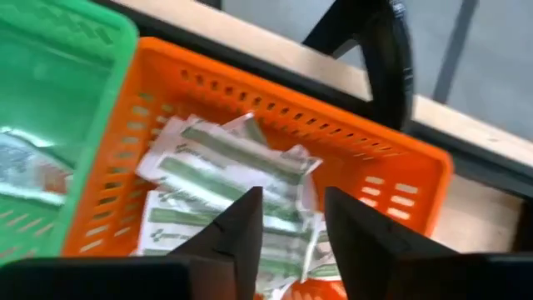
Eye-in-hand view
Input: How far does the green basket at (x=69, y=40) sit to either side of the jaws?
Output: 4.3 inches to the left
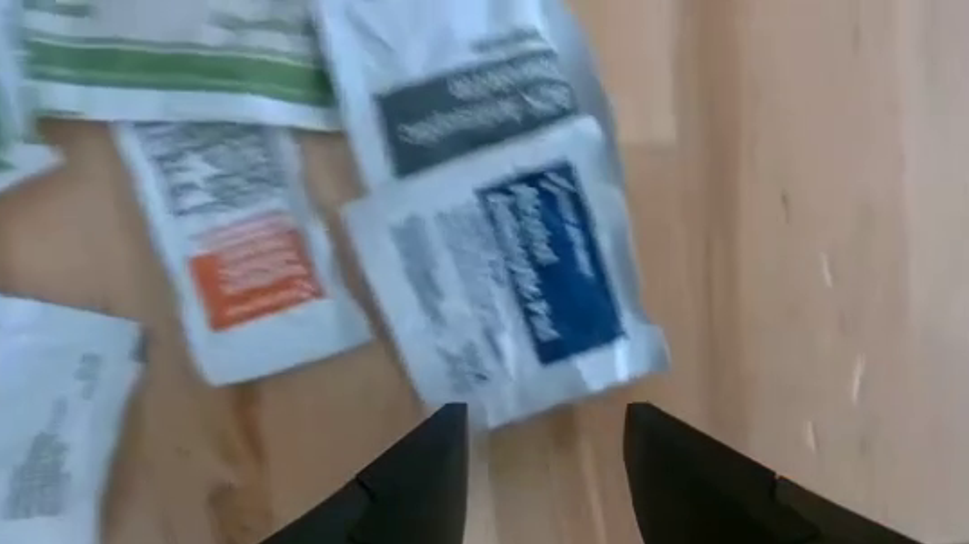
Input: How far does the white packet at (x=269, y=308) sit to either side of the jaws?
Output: 2.2 inches to the left
